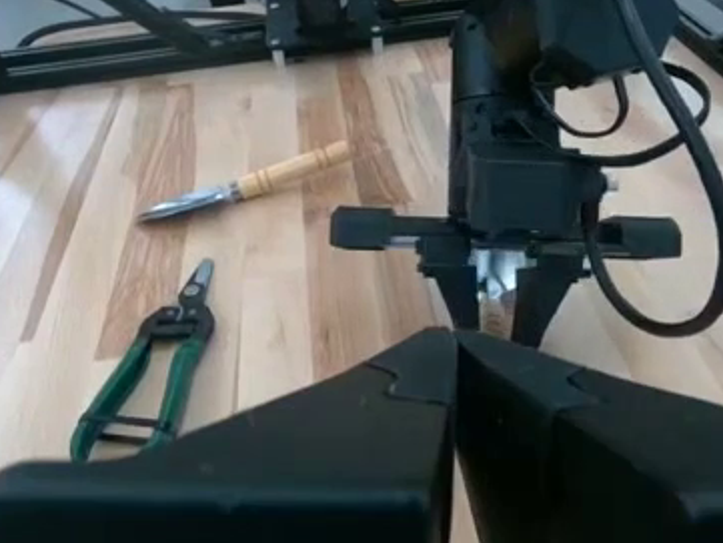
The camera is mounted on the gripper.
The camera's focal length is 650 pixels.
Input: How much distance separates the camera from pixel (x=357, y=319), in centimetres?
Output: It's 41.0 centimetres away.
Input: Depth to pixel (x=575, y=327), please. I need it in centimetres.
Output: Close to 38.6 centimetres.
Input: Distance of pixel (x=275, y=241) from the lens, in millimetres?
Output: Close to 475 millimetres.
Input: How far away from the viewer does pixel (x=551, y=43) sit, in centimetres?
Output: Approximately 25.9 centimetres.
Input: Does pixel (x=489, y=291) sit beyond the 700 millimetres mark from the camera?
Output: No
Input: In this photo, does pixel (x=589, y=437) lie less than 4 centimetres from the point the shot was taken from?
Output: No
